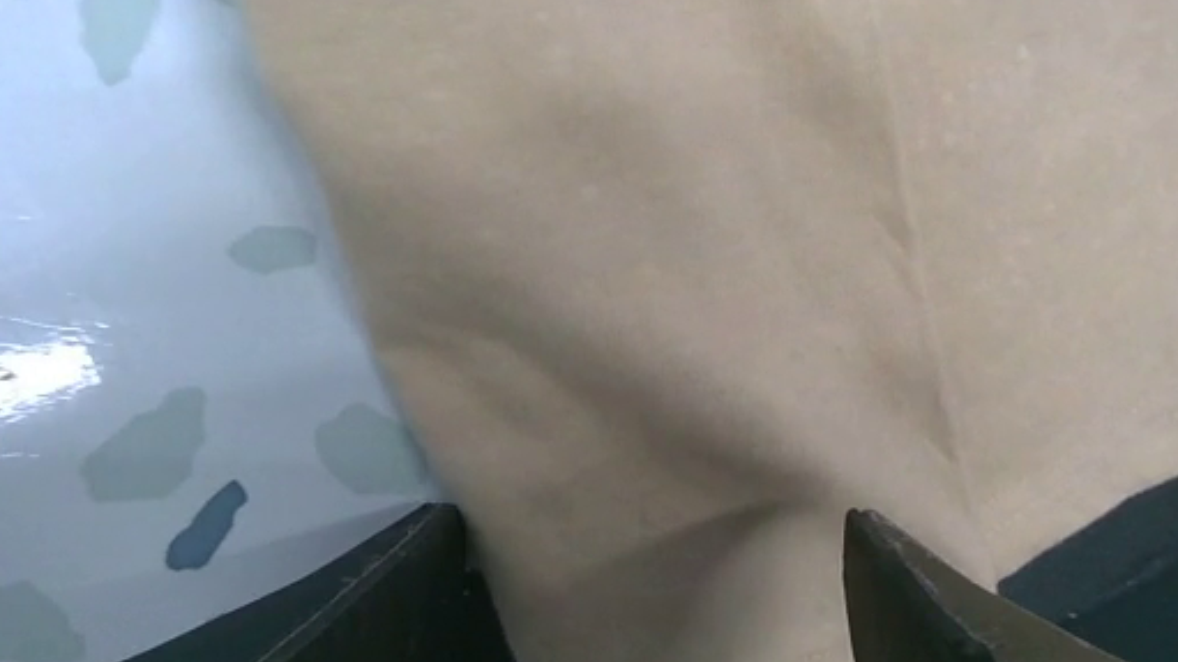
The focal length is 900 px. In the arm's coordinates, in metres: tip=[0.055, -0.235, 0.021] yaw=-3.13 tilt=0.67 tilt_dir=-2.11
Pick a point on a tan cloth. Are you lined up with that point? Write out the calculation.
Tan cloth: pixel (784, 164)
Spot straight below the gripper: (633, 510)
Error right in the picture ~ 0.031 m
Error up in the picture ~ 0.058 m
Picture right, in the arm's axes = (cos(yaw), sin(yaw)) = (cos(-3.13), sin(-3.13)) = (-1.000, -0.012)
Picture up, in the arm's axes = (-sin(yaw), cos(yaw)) = (0.012, -1.000)
Move = error right * picture right + error up * picture up = 0.031 * (-1.000, -0.012) + 0.058 * (0.012, -1.000) = (-0.030, -0.058) m
New position = tip + move = (0.055, -0.235) + (-0.030, -0.058) = (0.025, -0.293) m
Length of the move = sqrt((-0.030)**2 + (-0.058)**2) = 0.065 m
Lined up (within 0.02 m)? 0.065 >= 0.02, so no
